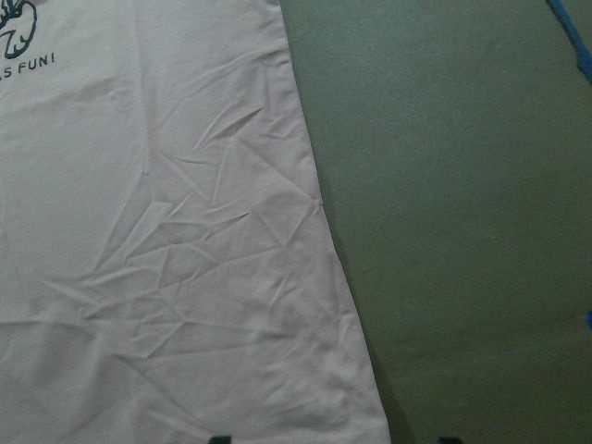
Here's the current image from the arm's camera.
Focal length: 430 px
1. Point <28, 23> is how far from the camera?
That's 36.1 centimeters.
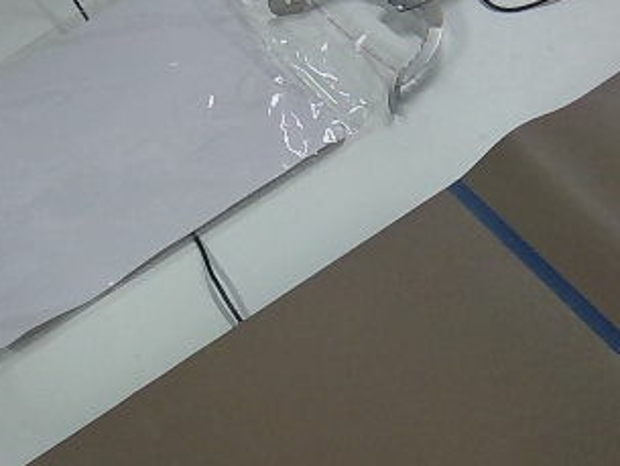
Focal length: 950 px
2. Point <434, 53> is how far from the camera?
That's 79.4 centimeters.
